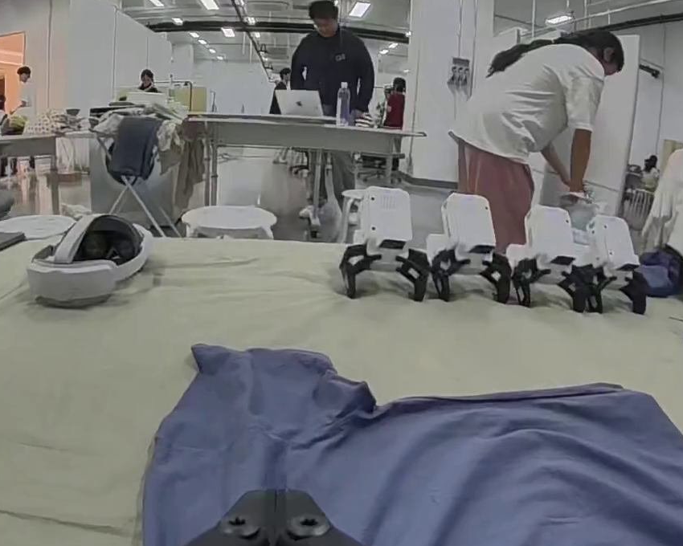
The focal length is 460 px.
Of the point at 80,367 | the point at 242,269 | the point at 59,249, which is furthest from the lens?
the point at 242,269

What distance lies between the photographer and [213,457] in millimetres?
350

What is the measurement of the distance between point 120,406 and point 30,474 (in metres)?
0.125

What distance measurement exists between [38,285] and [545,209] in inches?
36.97

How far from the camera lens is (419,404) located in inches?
18.05

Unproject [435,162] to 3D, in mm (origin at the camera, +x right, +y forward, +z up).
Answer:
(1304, 6043, 1499)

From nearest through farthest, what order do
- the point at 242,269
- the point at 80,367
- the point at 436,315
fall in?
the point at 80,367 → the point at 436,315 → the point at 242,269

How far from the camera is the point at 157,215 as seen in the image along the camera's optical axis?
261.5 centimetres

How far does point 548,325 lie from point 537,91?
1032 mm

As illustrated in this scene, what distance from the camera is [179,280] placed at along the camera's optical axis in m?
0.767

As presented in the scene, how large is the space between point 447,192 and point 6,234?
5425mm

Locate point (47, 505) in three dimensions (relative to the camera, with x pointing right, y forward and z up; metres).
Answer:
(-0.220, 0.265, -0.179)

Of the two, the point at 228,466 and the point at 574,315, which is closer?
the point at 228,466

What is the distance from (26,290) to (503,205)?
1.473m

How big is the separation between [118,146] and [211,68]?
20.606ft

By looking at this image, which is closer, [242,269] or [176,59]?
[242,269]

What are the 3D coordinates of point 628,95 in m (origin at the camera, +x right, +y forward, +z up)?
(2.207, 2.883, 1.341)

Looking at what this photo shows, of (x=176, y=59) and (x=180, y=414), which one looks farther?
(x=176, y=59)

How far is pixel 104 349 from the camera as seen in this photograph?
506 mm

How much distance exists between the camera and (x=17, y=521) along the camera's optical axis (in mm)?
243

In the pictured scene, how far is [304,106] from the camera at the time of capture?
293.3 centimetres

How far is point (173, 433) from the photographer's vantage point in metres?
0.362

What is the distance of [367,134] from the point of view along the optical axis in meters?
2.295
